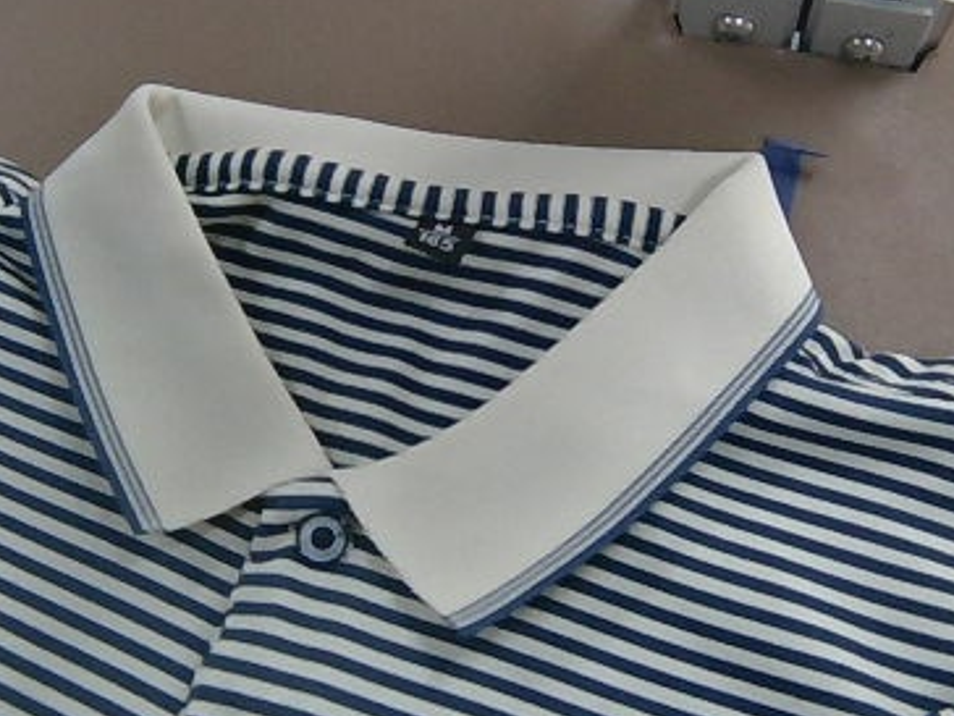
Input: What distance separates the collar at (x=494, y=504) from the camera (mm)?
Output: 264
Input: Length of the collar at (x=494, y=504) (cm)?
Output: 16.0
